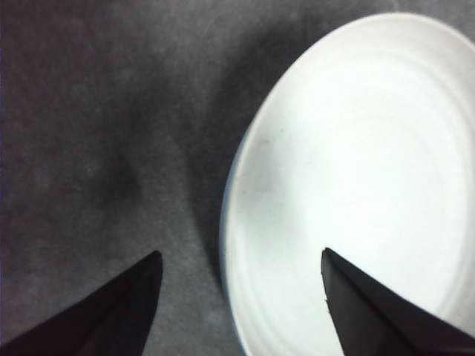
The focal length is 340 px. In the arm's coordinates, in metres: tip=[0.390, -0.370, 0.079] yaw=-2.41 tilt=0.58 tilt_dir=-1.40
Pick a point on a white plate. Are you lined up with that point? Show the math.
White plate: at (356, 186)
Going straight down, the gripper lands at: (223, 252)
Offset right in the image ~ 0.081 m
Offset up in the image ~ 0.033 m
Image right, in the arm's axes = (cos(yaw), sin(yaw)) = (cos(-2.41), sin(-2.41)) = (-0.744, -0.668)
Image up, in the arm's axes = (-sin(yaw), cos(yaw)) = (0.668, -0.744)
Move = offset right * image right + offset up * image up = 0.081 * (-0.744, -0.668) + 0.033 * (0.668, -0.744) = (-0.038, -0.079) m
New position = tip + move = (0.390, -0.370) + (-0.038, -0.079) = (0.352, -0.449) m
Distance to move = sqrt((-0.038)**2 + (-0.079)**2) = 0.088 m
Lined up (within 0.02 m)? 0.088 >= 0.02, so no
